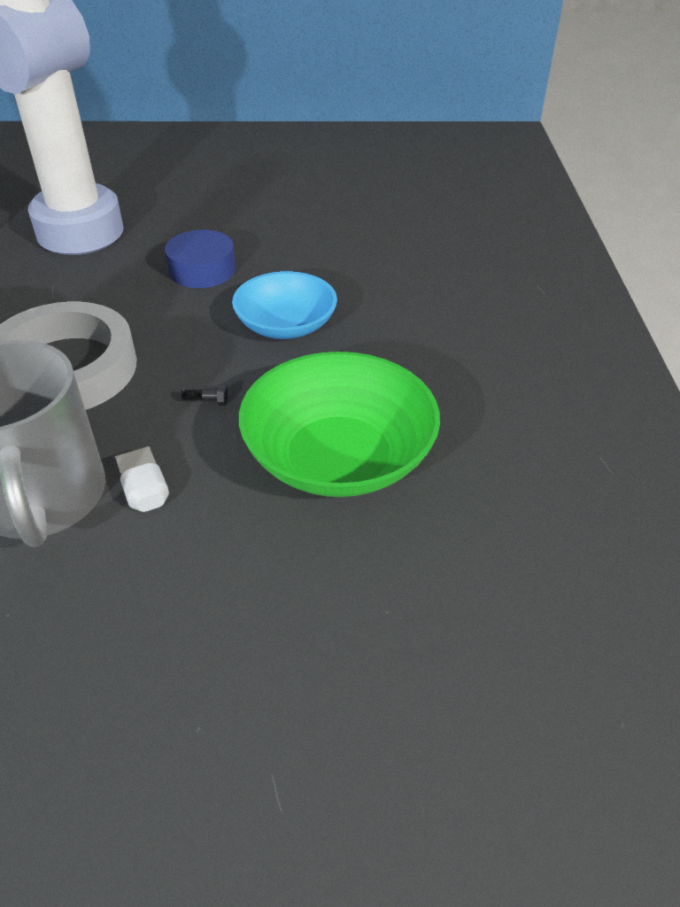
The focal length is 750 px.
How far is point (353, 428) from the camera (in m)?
0.501
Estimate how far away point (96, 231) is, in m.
0.652
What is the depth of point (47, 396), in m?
0.460
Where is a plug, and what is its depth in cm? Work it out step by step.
Pixel: (142, 479)
Endpoints: (122, 486), (161, 473)
Apparent size = √((161 - 122)² + (486 - 473)²) = 41 px
True size ≈ 2.4 cm
Distance from the camera = focal length · true size / apparent size = 750 · 2.4 / 41 = 43.9 cm
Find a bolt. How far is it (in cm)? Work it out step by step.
Pixel: (206, 395)
Endpoints: (181, 395), (227, 395)
Apparent size = 227 - 181 = 46 px
True size ≈ 3.2 cm
Distance from the camera = focal length · true size / apparent size = 750 · 3.2 / 46 = 52.2 cm
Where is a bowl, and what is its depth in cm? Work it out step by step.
Pixel: (284, 304)
Endpoints: (233, 305), (335, 305)
Apparent size = 335 - 233 = 102 px
True size ≈ 7.8 cm
Distance from the camera = focal length · true size / apparent size = 750 · 7.8 / 102 = 57.4 cm
